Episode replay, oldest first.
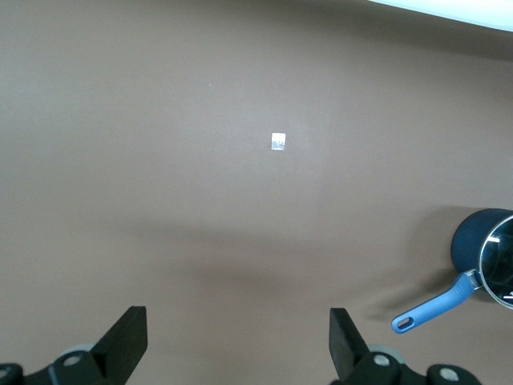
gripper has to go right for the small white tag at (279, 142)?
Yep
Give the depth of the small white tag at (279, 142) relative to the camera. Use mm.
572 mm
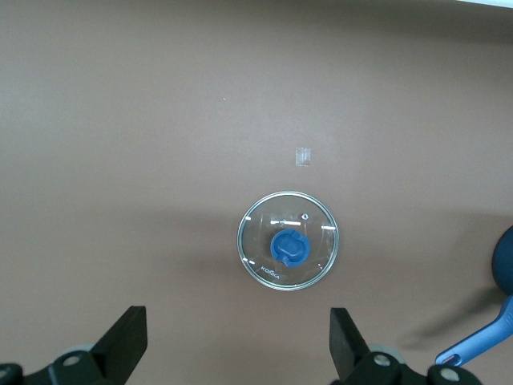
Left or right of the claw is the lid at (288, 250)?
Right
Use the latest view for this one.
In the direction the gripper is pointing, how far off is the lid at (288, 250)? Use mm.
310 mm
